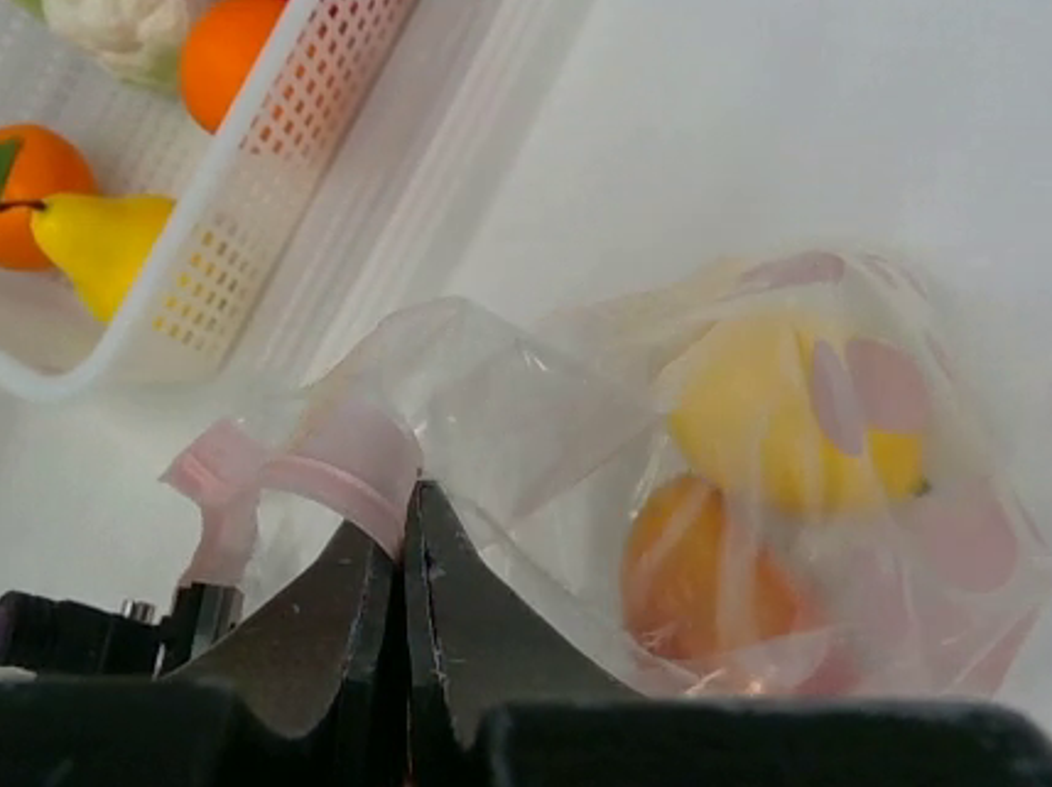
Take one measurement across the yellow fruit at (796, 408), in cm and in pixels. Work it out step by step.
Physical span ≈ 7.0 cm
Endpoints: (796, 315), (796, 513)
Apparent span = 513 - 315 = 198 px
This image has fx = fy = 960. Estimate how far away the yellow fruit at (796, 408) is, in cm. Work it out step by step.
Distance from the camera = focal length · physical span / apparent span = 960 · 7.0 / 198 = 33.9 cm
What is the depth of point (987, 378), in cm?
33.2
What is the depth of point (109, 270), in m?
0.440
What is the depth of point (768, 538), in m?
0.327
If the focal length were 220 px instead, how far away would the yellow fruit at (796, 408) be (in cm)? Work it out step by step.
Distance from the camera = focal length · physical span / apparent span = 220 · 7.0 / 198 = 7.8 cm
